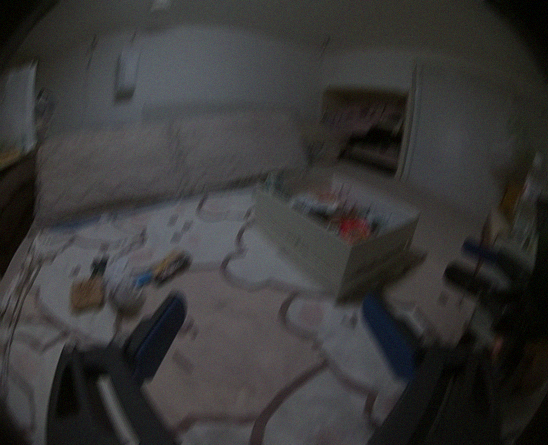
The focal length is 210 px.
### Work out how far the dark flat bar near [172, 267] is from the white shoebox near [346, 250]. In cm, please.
29.8 cm

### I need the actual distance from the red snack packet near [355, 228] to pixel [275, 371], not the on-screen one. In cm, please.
28.6 cm

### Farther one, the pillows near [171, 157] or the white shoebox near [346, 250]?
the pillows

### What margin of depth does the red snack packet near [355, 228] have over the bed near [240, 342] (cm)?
13.0 cm

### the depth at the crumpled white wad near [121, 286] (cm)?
24.5 cm

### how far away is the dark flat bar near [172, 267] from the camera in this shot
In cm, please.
35.2 cm

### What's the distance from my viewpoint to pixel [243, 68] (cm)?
109.5 cm

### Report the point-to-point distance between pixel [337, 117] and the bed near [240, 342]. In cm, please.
171.3 cm

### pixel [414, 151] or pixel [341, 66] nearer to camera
pixel [414, 151]

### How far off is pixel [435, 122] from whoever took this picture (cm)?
83.0 cm

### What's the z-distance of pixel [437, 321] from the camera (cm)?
25.4 cm

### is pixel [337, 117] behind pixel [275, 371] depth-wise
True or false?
true

